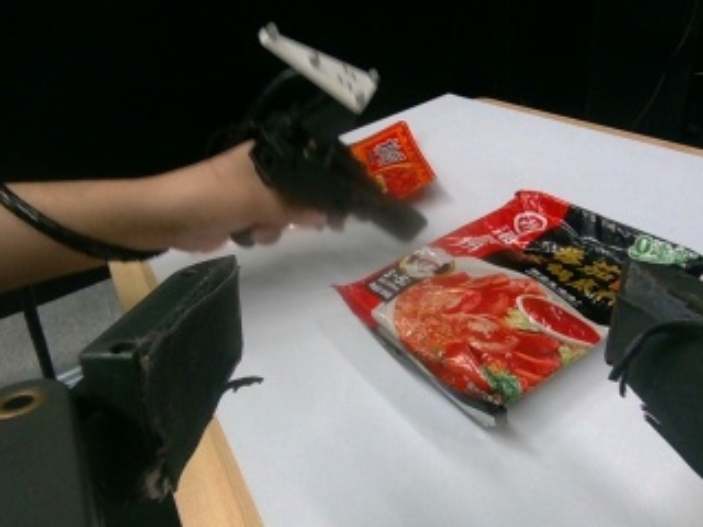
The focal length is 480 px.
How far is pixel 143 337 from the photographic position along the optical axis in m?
0.067

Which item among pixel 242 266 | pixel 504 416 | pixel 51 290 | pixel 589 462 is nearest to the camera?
pixel 589 462

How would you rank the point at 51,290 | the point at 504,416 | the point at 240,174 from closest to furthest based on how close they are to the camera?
the point at 504,416, the point at 240,174, the point at 51,290

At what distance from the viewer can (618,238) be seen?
1.102ft

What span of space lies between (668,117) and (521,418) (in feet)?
5.248

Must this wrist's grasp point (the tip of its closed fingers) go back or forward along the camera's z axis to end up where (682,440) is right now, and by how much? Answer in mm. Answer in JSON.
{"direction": "back", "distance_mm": 39}

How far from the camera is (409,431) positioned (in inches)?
10.71

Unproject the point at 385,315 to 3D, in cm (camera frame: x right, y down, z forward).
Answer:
(2.3, 3.4, 31.5)

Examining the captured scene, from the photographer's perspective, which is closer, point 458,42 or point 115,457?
point 115,457

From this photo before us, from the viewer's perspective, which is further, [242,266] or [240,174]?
[242,266]

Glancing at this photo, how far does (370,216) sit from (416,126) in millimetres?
349

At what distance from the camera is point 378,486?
249 millimetres

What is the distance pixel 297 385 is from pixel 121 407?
260 mm

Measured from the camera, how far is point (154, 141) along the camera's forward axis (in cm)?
120.1

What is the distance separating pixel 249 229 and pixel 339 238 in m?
0.111

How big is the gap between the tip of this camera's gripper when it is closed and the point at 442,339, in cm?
18.3

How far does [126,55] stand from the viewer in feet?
3.576

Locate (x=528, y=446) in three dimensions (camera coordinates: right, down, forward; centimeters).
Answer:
(9.4, 9.8, 24.9)

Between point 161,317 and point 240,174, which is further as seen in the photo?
point 240,174

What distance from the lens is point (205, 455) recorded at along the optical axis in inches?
11.57

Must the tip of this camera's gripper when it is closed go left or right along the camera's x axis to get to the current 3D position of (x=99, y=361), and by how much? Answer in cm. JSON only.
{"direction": "left", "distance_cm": 4.7}

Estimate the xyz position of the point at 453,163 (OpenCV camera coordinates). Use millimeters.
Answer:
(117, -115, 541)

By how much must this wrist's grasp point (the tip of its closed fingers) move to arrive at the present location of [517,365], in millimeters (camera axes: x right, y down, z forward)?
(77, 50, 149)

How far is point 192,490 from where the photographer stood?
281mm

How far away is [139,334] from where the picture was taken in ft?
0.221

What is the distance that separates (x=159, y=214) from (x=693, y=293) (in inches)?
13.13

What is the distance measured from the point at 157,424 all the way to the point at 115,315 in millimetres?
1634
